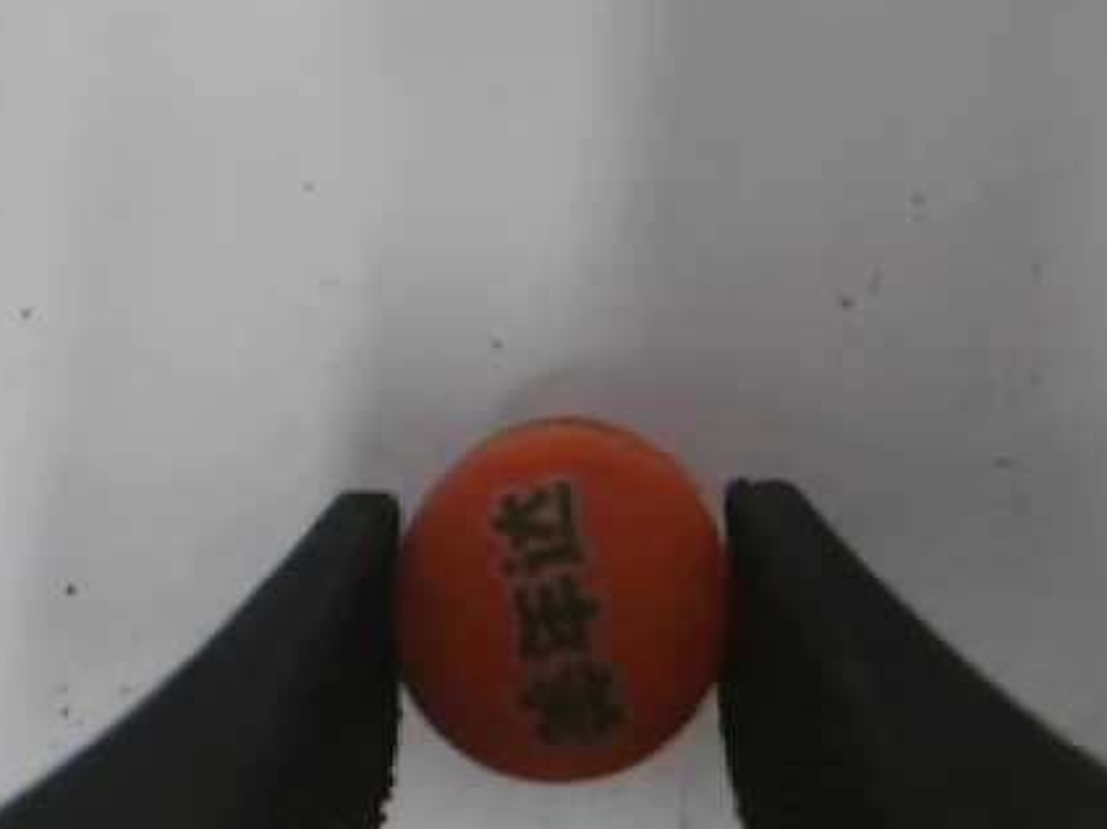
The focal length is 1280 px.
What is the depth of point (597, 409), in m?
0.125
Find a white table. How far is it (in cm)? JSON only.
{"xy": [571, 56], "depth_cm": 12.4}
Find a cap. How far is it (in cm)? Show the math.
Pixel: (563, 634)
Endpoints: (562, 417), (562, 780)
Apparent span = 780 - 417 = 363 px
Actual span: about 2.9 cm
Depth = focal length * actual span / apparent span = 1280 * 2.9 / 363 = 10.2 cm
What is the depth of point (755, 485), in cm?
11.8
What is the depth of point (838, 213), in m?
0.122
